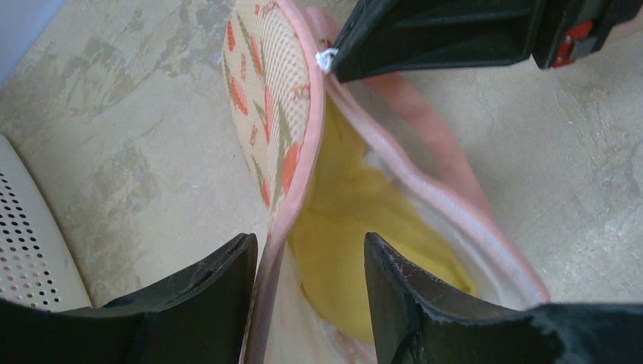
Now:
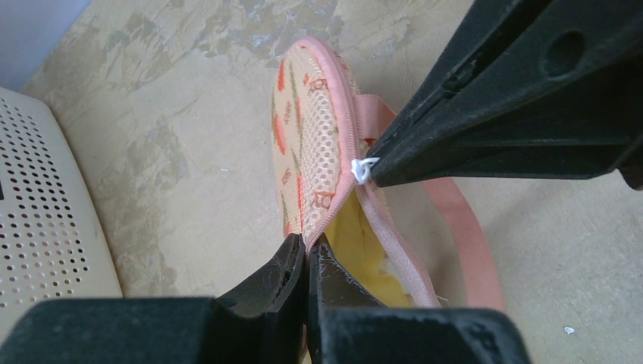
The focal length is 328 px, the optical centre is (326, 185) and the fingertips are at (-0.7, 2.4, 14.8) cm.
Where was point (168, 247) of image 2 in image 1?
[144, 269]
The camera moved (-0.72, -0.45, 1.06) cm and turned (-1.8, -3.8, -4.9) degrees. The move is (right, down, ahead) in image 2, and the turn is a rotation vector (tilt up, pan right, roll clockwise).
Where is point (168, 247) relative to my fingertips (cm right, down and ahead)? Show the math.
Match in image 1: (144, 269)
Lens distortion: small
Without the rotation = (144, 269) rotated by (1.8, 3.8, 4.9) degrees = (167, 241)
Disparity in y = 241 - 247 = -6 px, too small to triangulate
Depth by eye: about 35.1 cm
Right of the camera = (x - centre x) * depth / focal length = (168 - 326) * 35.1 / 328 = -16.9 cm
Down from the camera = (y - centre y) * depth / focal length = (247 - 185) * 35.1 / 328 = 6.6 cm
Offset = (right, down, depth) - fingertips = (-16.9, 6.6, 35.1) - (-0.7, 2.4, 14.8) = (-16.2, 4.2, 20.3) cm
Between the fingers? no
